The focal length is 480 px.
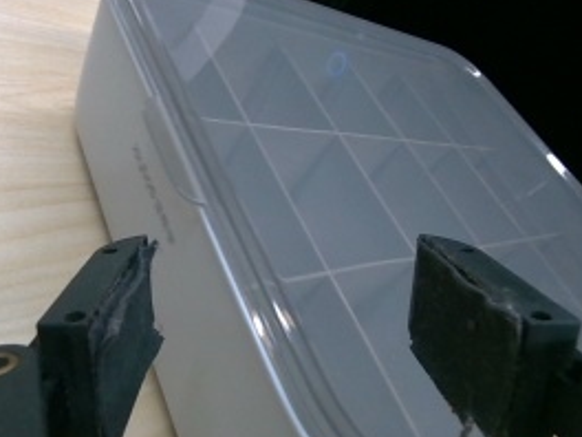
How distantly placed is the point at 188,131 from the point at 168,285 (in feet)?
0.173

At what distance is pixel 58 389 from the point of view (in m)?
0.066

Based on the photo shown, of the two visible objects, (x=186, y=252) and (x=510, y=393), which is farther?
(x=186, y=252)

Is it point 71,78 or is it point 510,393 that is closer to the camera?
point 510,393

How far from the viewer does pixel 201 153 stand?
0.147 meters

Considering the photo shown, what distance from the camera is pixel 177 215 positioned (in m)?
0.152

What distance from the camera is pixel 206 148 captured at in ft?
0.487

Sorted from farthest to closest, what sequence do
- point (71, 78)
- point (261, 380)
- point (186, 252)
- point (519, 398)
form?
1. point (71, 78)
2. point (186, 252)
3. point (261, 380)
4. point (519, 398)

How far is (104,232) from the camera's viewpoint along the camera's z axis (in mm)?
210

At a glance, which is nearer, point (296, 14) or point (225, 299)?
point (225, 299)

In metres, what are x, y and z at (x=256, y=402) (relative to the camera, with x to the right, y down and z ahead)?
(-0.009, 0.049, 0.126)

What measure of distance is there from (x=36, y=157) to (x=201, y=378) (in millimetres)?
138

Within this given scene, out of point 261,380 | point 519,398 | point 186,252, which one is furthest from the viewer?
point 186,252

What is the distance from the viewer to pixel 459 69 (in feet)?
1.237

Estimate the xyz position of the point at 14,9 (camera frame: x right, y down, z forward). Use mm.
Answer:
(-164, -124, 271)

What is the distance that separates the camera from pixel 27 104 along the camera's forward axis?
23.2 cm

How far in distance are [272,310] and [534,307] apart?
70 mm

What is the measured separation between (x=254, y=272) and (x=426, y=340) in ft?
0.178

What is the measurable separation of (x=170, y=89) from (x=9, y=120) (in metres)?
0.114

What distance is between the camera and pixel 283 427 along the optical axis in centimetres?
12.0

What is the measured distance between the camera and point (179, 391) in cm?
16.3

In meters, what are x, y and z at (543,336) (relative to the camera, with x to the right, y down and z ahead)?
(0.035, 0.016, 0.069)

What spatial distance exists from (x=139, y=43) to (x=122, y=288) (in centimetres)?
11.9
